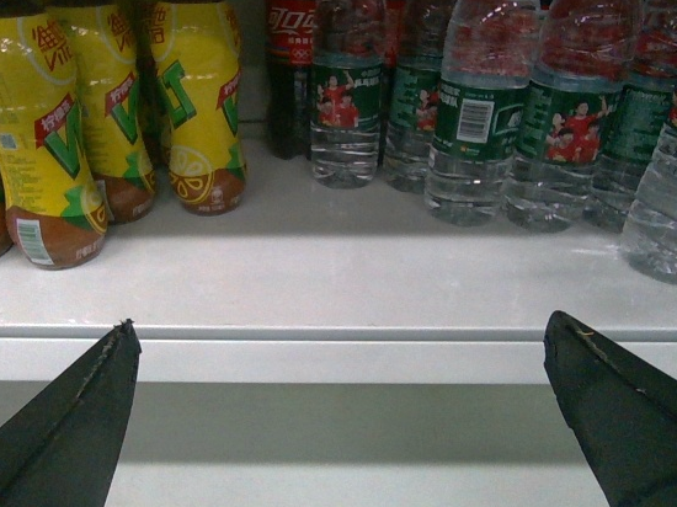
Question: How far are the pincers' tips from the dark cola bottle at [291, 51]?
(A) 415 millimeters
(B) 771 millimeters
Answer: A

